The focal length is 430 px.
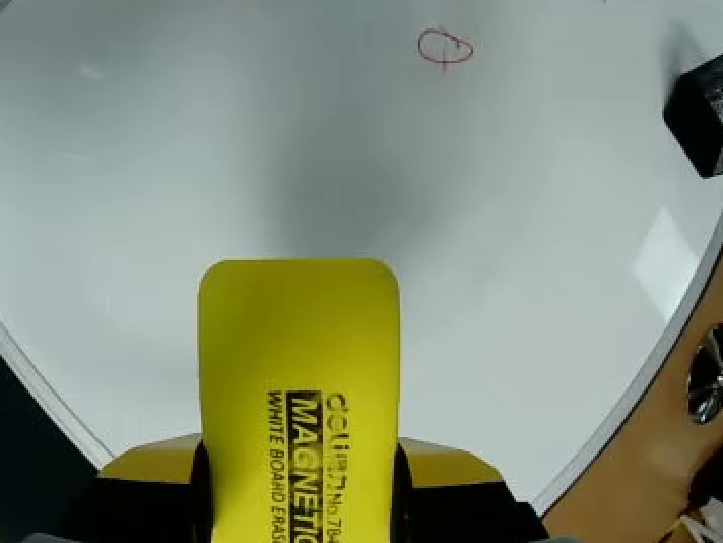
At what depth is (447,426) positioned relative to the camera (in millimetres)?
249

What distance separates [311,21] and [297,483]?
0.26 metres

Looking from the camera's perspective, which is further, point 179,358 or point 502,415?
point 502,415

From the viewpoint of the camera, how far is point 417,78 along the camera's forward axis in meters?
0.25

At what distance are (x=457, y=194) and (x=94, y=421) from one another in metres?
0.27

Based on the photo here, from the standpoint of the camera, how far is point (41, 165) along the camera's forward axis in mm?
217

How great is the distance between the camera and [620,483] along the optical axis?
10.98 inches

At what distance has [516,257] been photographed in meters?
0.25

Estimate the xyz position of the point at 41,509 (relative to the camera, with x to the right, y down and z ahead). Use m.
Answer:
(-0.228, 0.182, 0.215)

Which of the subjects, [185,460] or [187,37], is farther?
[187,37]

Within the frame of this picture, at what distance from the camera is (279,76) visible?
0.24 meters

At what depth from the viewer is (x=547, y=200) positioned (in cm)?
25.7

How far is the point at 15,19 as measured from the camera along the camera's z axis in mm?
209

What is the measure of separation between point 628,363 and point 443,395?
150mm

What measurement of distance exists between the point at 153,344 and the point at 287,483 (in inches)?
6.48

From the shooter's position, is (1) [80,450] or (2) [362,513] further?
(1) [80,450]

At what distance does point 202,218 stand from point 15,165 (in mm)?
148

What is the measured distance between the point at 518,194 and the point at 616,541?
0.33 meters

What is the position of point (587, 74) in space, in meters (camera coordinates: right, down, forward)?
(0.174, -0.142, 0.263)

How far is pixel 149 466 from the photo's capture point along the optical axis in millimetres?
86

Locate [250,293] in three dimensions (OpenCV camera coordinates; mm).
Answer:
(-27, 6, 104)
